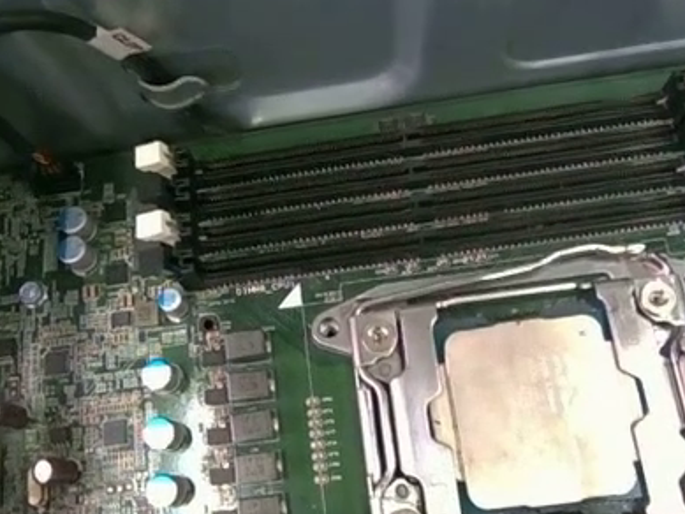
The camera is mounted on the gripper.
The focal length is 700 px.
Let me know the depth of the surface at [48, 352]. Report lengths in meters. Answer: about 0.190 meters
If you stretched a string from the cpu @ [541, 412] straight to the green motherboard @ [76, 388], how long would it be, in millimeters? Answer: about 121 millimeters
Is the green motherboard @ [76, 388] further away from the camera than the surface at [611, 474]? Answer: yes
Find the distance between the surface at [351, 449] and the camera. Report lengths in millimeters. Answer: about 175 millimeters
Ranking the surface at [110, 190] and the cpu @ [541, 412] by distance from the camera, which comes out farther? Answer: the surface at [110, 190]
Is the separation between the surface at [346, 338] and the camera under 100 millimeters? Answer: no
